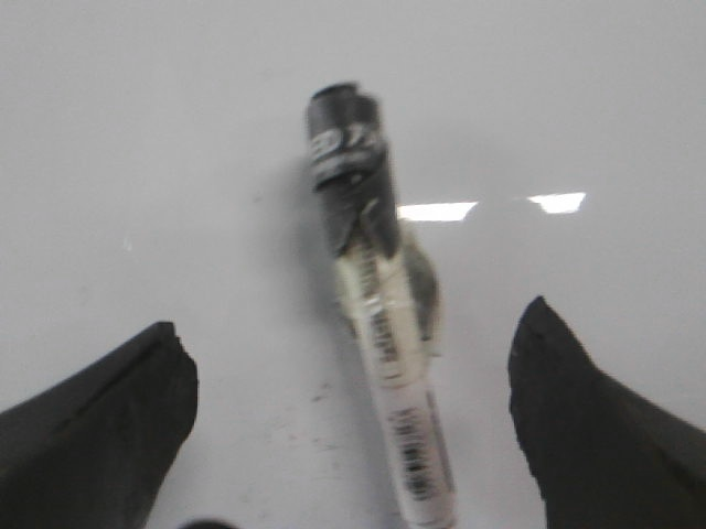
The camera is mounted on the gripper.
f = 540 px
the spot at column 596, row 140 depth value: 16.6cm
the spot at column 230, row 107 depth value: 16.4cm
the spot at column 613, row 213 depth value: 16.6cm
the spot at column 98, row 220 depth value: 16.4cm
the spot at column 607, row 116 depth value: 16.6cm
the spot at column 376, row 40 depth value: 16.5cm
